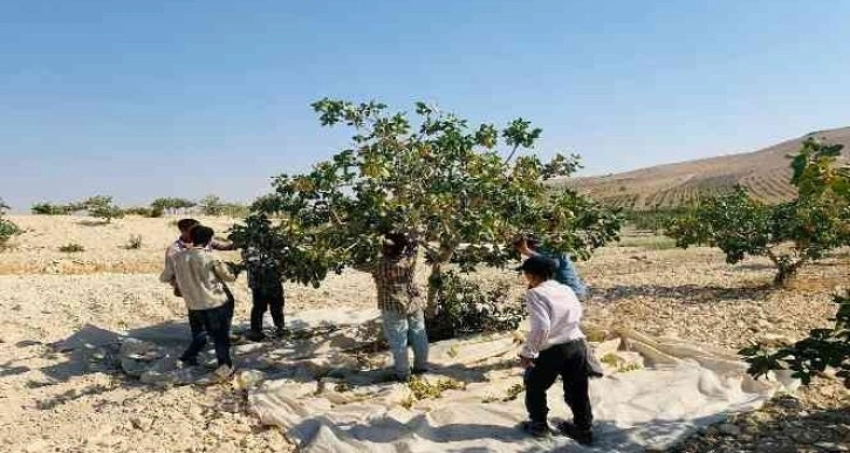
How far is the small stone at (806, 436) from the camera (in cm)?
527.3
